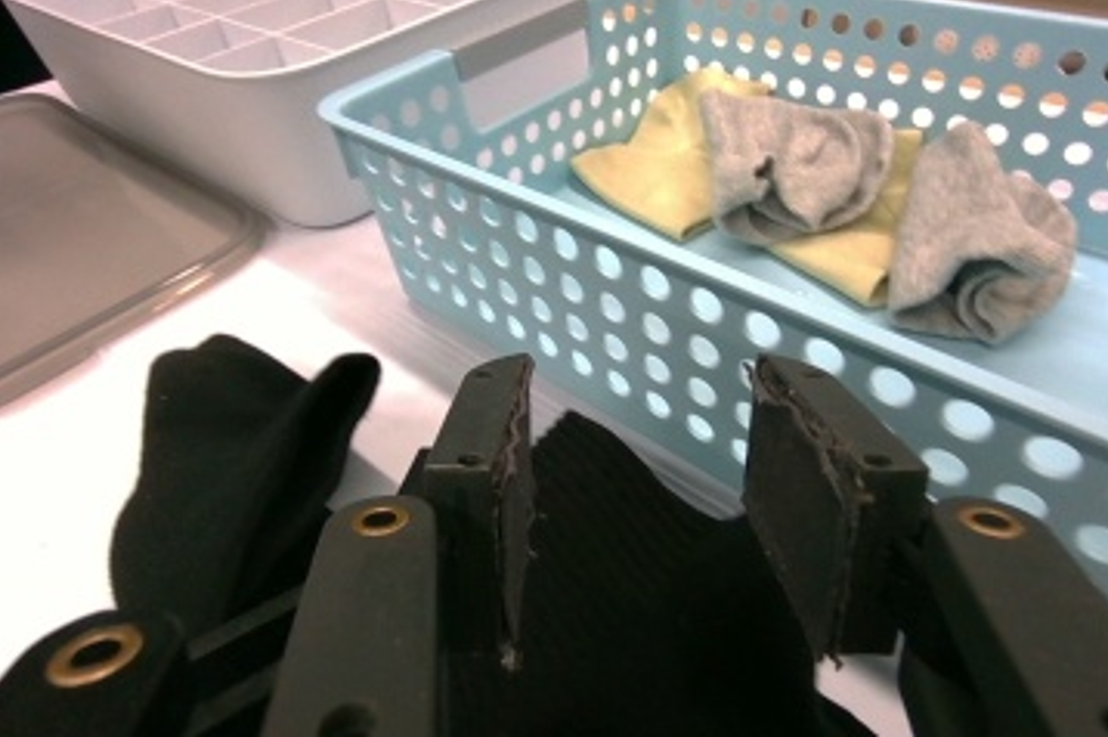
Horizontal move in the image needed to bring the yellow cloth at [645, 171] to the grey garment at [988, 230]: right.
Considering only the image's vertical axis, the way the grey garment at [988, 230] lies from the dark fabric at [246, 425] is up.
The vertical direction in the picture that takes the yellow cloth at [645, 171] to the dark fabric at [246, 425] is down.
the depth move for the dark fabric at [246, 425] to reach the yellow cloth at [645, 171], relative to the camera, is farther
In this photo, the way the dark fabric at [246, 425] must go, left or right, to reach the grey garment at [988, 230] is right.
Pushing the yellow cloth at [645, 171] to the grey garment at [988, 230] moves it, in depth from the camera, closer
